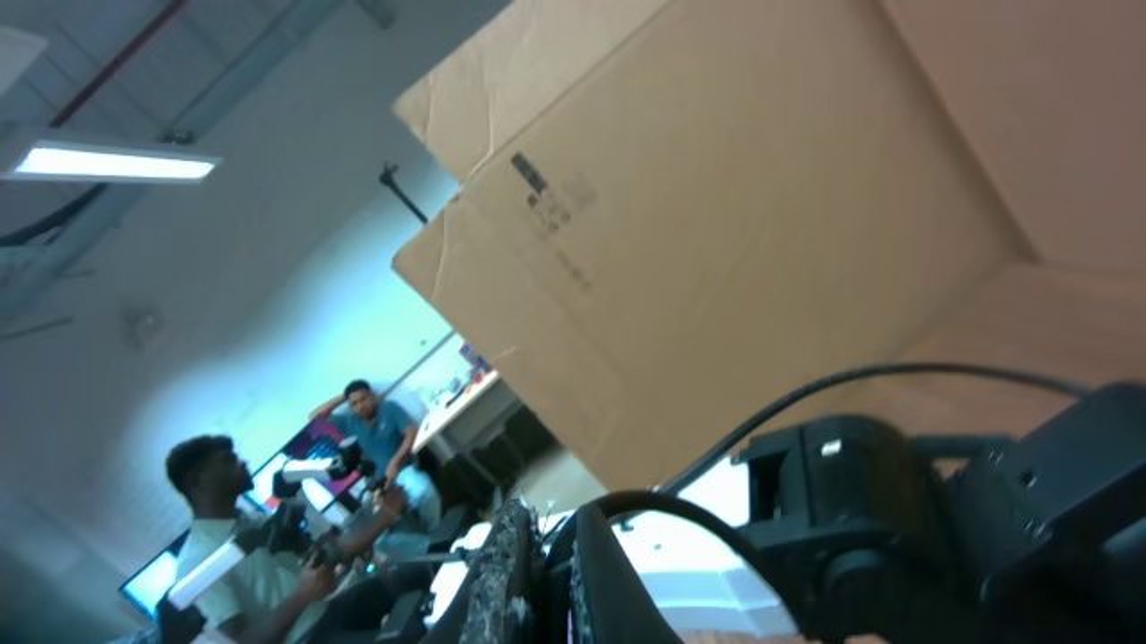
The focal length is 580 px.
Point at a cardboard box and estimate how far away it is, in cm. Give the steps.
Position in the image: (713, 238)
Edge pixels: (517, 391), (915, 71)
Apparent span = sqrt((915 - 517)^2 + (391 - 71)^2) = 511 px
Actual span ≈ 74.7 cm
Distance from the camera = focal length * actual span / apparent span = 580 * 74.7 / 511 = 84.8 cm
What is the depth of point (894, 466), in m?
0.23
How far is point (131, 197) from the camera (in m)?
3.77
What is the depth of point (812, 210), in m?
0.89
